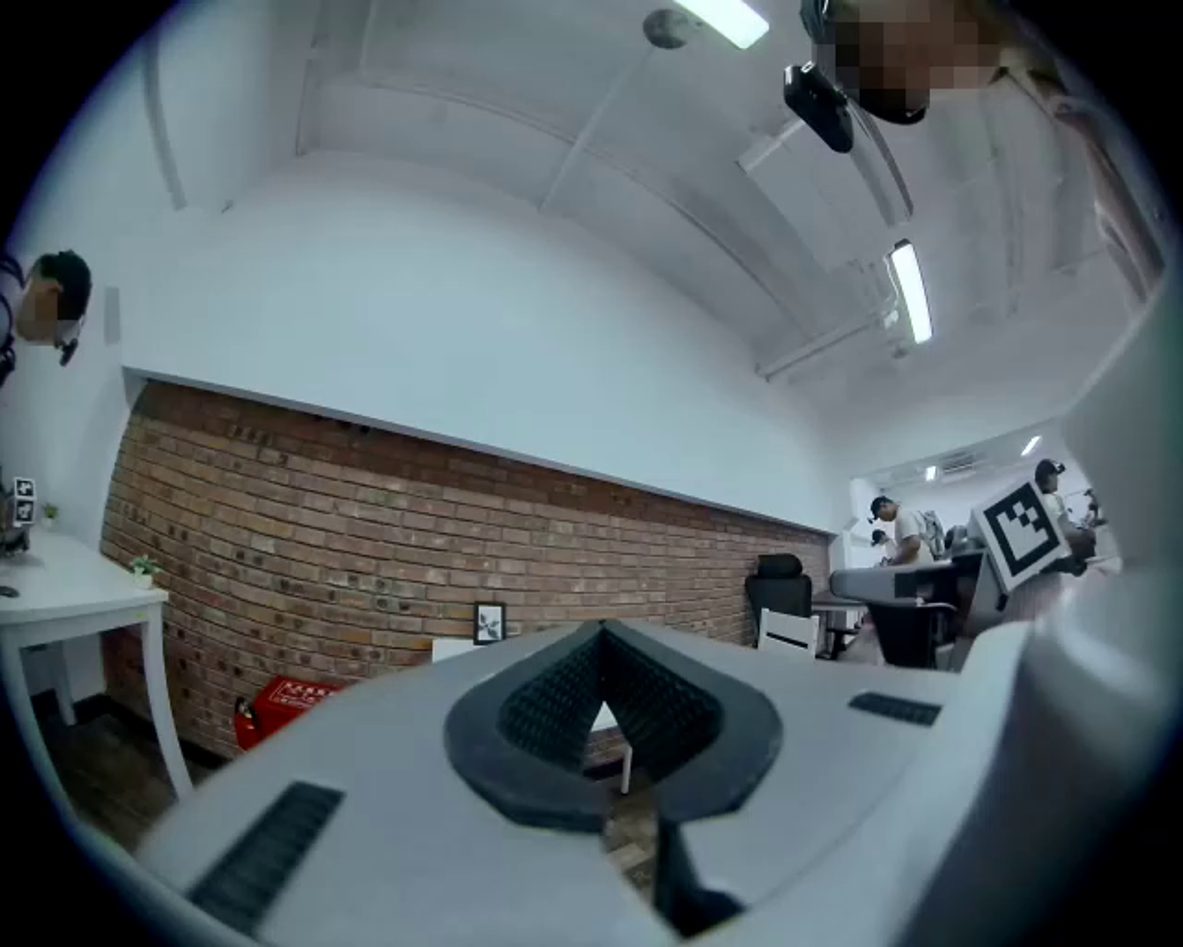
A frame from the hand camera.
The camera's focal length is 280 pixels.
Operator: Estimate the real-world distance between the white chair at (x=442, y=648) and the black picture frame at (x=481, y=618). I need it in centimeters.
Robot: 17 centimeters
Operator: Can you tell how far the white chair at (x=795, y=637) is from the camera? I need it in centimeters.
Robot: 95 centimeters
